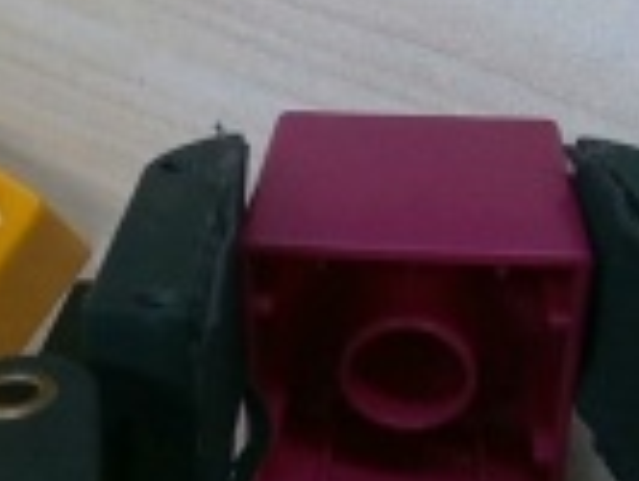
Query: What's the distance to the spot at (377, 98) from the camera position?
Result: 13.2 centimetres.
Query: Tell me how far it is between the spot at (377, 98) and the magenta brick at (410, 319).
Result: 5.3 centimetres.
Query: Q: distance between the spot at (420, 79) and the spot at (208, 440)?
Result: 7.0 centimetres.
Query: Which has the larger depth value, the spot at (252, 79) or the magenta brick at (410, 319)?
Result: The spot at (252, 79).
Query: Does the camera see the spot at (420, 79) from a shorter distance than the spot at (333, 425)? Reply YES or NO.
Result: NO.
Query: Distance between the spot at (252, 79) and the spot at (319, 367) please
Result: 5.4 centimetres.
